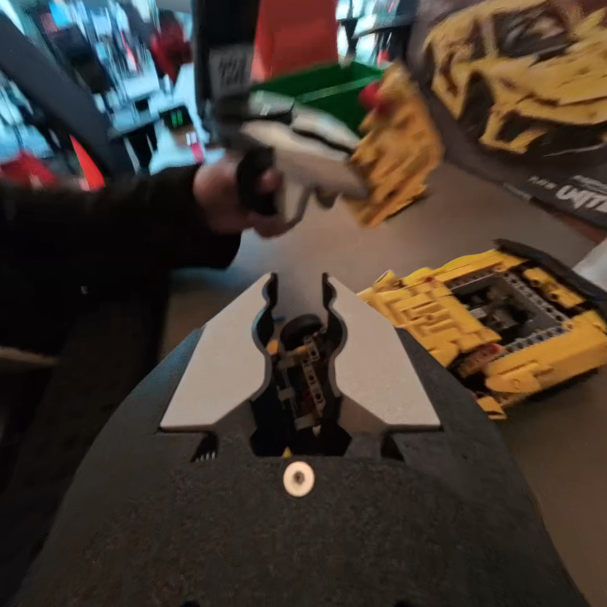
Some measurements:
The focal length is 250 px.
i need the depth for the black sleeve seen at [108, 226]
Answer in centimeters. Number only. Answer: 28.2
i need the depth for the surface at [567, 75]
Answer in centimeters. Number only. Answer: 27.2
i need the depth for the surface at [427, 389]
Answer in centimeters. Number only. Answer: 7.2
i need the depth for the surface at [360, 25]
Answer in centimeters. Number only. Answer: 101.3
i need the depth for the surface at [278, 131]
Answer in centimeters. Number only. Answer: 17.4
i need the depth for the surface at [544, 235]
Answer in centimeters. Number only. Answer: 30.3
